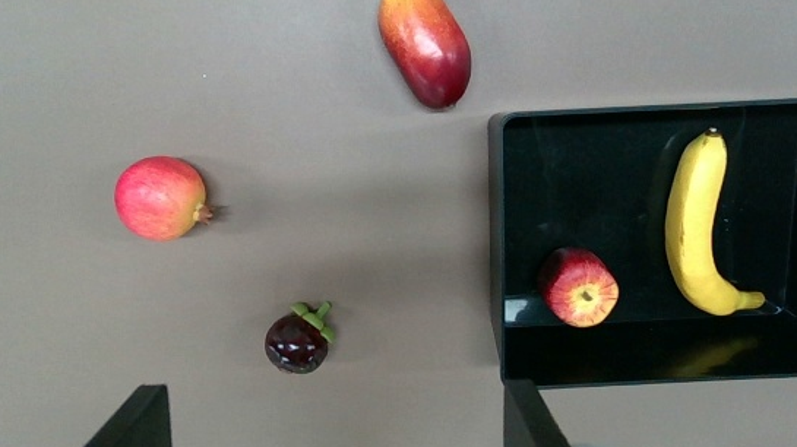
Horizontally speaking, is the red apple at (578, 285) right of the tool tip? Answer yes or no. Yes
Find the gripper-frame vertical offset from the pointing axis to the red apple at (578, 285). You'd move 6.1 cm down.
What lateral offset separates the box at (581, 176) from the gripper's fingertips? Something like 20.9 cm to the right.
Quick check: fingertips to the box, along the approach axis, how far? It's 38.9 cm.
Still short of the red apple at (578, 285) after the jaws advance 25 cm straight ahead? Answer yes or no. Yes
